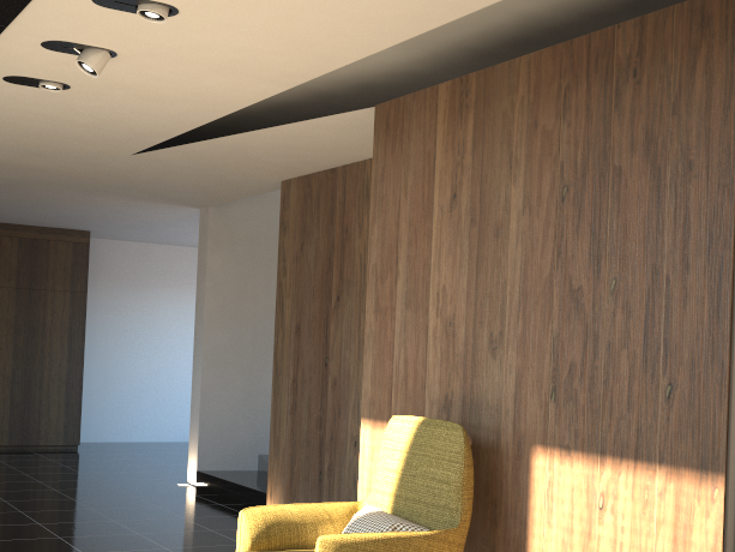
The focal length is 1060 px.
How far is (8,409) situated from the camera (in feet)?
40.7

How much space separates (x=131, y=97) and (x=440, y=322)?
6.99 feet

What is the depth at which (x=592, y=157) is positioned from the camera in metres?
4.27

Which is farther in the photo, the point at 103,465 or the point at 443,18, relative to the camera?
the point at 103,465

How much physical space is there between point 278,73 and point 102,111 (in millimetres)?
1470

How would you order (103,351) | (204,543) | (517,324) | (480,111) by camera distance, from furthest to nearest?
1. (103,351)
2. (204,543)
3. (480,111)
4. (517,324)

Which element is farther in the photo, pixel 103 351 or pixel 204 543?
pixel 103 351

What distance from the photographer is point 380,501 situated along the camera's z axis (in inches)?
188

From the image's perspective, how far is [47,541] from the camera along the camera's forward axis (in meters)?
7.00

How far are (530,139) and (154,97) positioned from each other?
86.8 inches

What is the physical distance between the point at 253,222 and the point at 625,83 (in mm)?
6618

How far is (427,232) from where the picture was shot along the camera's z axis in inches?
205

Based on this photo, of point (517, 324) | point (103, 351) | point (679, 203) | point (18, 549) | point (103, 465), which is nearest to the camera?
point (679, 203)

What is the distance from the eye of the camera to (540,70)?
4585mm

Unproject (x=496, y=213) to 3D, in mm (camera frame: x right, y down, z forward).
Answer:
(572, -277, 4763)

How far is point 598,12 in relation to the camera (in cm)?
509

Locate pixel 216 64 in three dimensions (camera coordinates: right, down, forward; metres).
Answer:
(-0.71, -0.99, 5.01)

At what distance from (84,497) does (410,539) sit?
5.60 m

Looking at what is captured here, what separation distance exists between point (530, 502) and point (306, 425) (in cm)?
360

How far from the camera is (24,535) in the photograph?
717 centimetres

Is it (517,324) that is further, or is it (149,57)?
(149,57)

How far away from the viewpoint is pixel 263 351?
10.4 m

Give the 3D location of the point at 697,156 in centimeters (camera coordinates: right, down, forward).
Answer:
(116, -42, 381)
